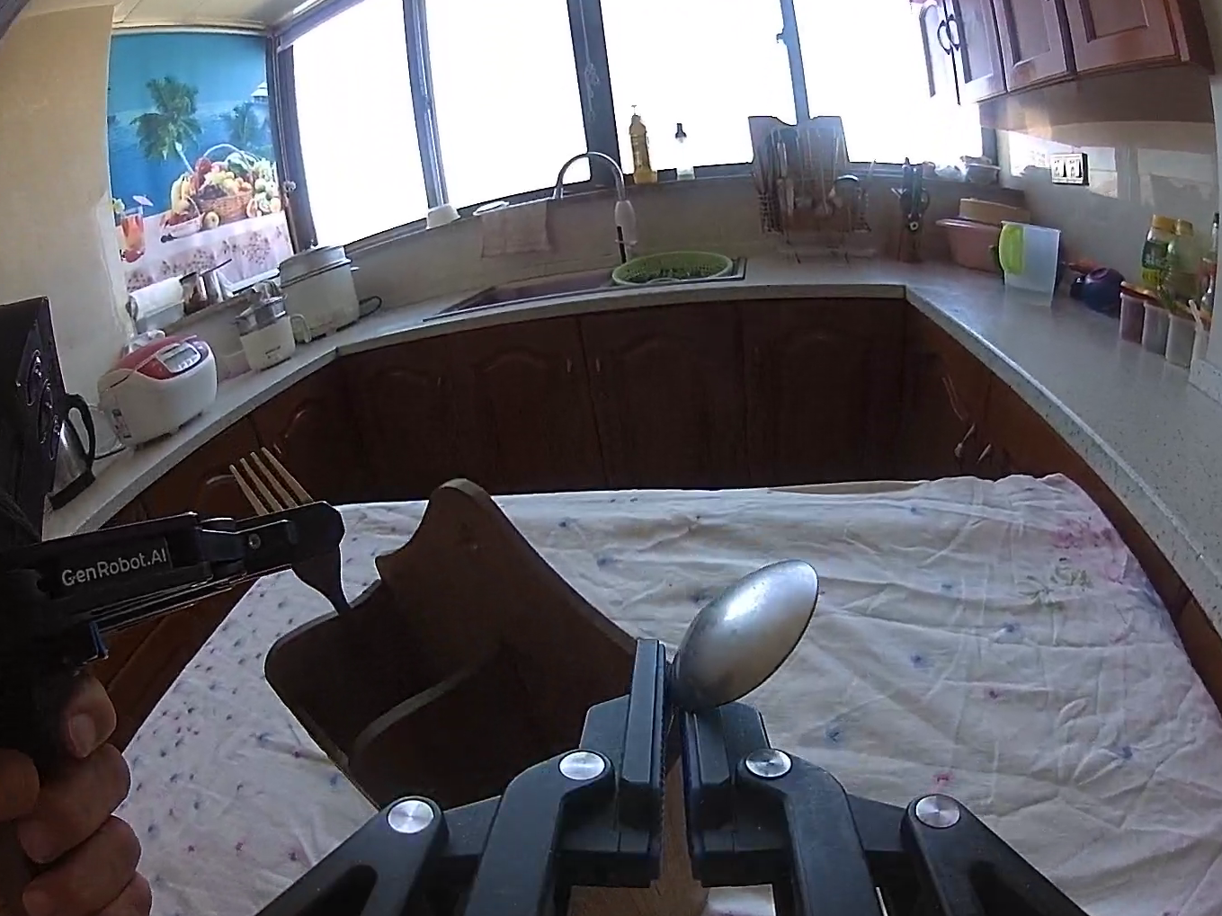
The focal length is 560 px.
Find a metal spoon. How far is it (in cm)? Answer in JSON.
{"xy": [747, 634], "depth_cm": 9.8}
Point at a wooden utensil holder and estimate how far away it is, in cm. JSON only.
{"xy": [473, 616], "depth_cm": 16.1}
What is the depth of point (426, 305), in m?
1.51
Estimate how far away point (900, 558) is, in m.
0.36
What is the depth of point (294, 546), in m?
0.16
